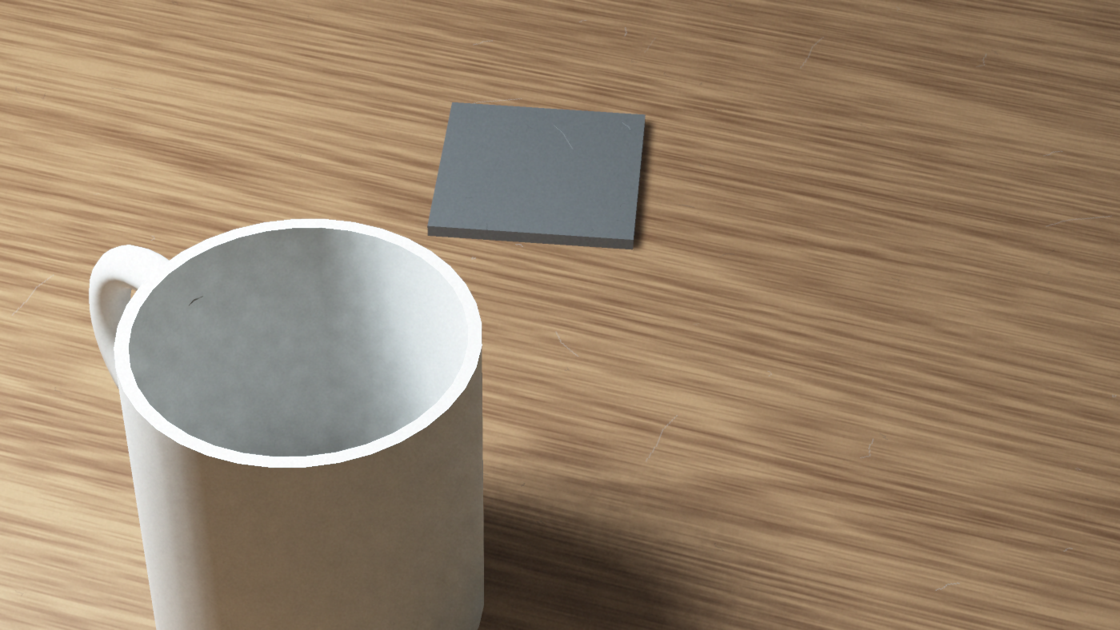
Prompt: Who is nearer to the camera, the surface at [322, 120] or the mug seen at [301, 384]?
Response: Comparing how far the surface at [322, 120] and the mug seen at [301, 384] are from the camera, the nearer is the mug seen at [301, 384].

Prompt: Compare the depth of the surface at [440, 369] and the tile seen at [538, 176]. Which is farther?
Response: Of the surface at [440, 369] and the tile seen at [538, 176], the one with the larger depth is the tile seen at [538, 176].

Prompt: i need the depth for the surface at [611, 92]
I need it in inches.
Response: The range from the camera to the surface at [611, 92] is 27.7 in.

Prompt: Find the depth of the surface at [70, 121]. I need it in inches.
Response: The surface at [70, 121] has a depth from the camera of 27.1 in.

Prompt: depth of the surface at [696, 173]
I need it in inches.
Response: The camera sees the surface at [696, 173] at a depth of 26.5 in.

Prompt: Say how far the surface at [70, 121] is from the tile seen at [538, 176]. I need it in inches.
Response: The straight-line distance between the surface at [70, 121] and the tile seen at [538, 176] is 5.6 in.

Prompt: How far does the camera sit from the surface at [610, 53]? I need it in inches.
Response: From where the picture was taken, the surface at [610, 53] is about 28.3 in away.

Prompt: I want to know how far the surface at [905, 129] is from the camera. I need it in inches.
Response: The surface at [905, 129] sits 27.2 in from the camera.

